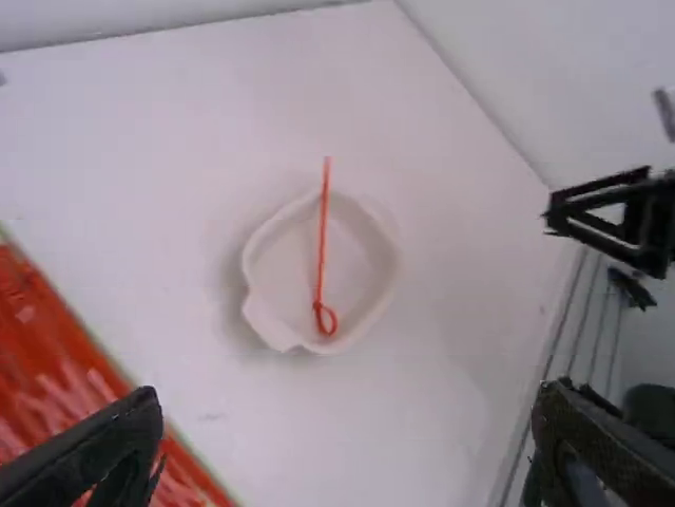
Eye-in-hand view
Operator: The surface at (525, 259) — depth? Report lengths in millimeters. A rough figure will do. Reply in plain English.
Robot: Roughly 717mm from the viewpoint.
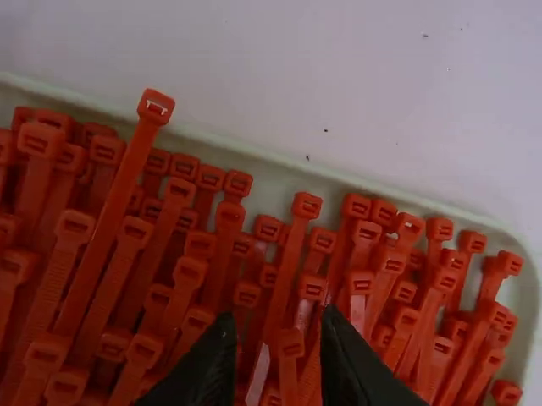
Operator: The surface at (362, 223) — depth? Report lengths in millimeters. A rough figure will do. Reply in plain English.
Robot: Roughly 115mm from the viewpoint.
